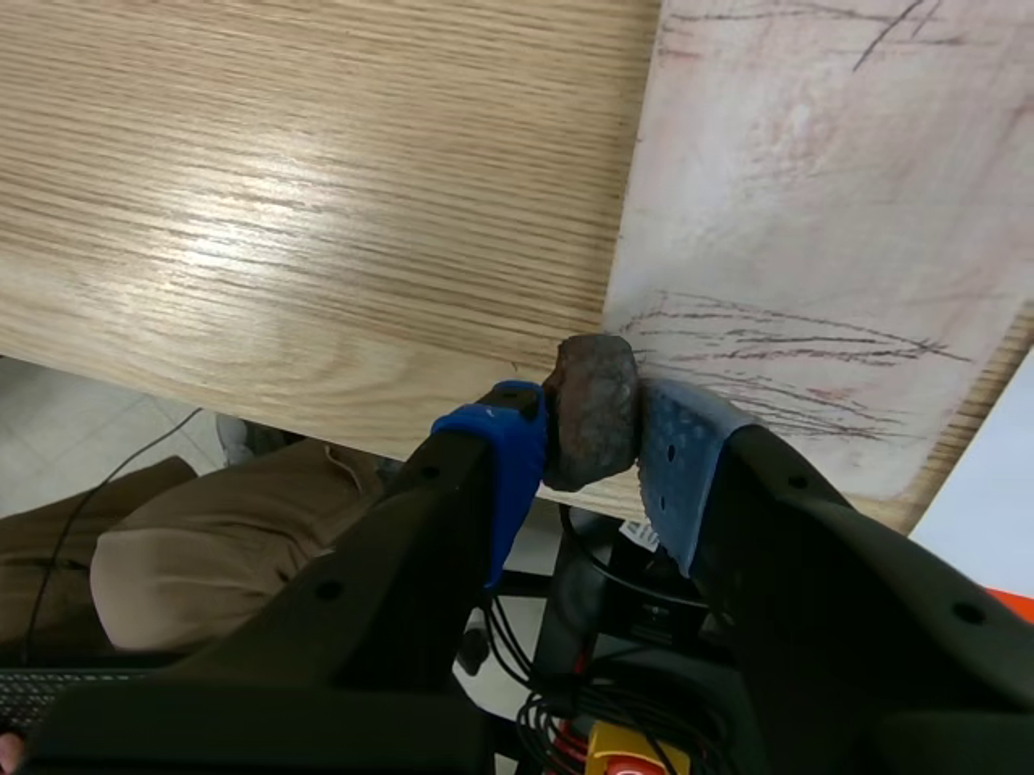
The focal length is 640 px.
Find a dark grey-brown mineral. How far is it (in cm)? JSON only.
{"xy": [596, 402], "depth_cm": 13.9}
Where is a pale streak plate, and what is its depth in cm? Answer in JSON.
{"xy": [808, 194], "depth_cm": 9.8}
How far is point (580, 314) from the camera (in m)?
0.128
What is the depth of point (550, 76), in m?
0.106
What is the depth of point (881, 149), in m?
0.092
